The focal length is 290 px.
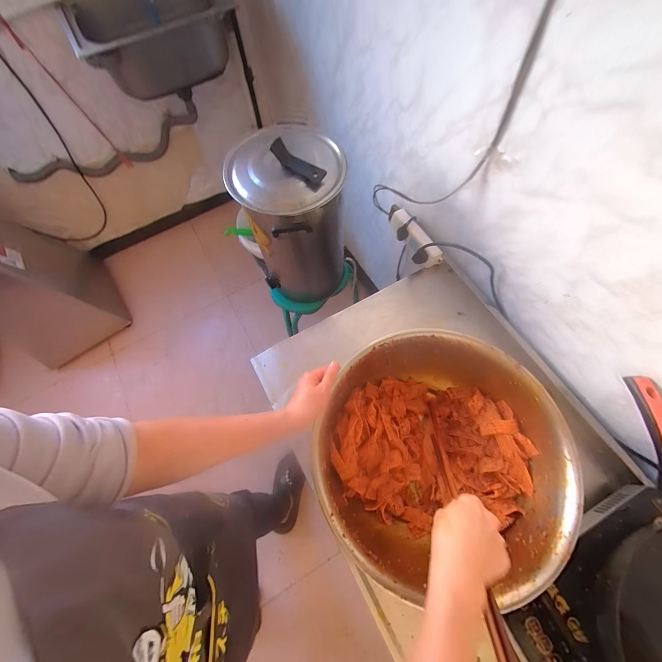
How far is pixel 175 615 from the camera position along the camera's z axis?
0.259 meters

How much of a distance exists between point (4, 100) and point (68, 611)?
1.484 metres

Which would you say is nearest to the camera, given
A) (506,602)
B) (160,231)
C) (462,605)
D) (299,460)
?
(462,605)

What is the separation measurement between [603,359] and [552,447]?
193 mm

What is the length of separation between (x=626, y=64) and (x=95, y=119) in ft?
4.873

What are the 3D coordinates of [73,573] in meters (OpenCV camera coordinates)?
(-0.151, 0.143, 0.170)

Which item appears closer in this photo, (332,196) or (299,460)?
(332,196)

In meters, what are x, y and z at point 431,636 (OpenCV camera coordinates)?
(0.083, 0.252, 0.240)

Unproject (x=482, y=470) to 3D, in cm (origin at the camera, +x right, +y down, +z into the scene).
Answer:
(26.5, 24.5, 50.7)

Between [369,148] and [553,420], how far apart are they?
770 mm

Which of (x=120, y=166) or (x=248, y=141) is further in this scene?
(x=120, y=166)

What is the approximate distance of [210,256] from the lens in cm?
146.0

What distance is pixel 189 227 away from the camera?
1.512 meters

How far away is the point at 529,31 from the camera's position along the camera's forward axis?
365 mm

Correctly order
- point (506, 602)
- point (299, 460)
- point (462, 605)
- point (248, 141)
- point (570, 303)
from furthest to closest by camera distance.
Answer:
point (299, 460), point (248, 141), point (570, 303), point (506, 602), point (462, 605)

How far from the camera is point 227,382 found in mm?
1403

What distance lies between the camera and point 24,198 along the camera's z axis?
113.5 cm

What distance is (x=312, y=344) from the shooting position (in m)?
0.694

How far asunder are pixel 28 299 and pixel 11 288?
58 mm

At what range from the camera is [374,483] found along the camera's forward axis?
1.656ft

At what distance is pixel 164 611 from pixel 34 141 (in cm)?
152.4

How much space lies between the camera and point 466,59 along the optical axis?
1.479ft

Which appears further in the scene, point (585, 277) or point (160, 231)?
point (160, 231)
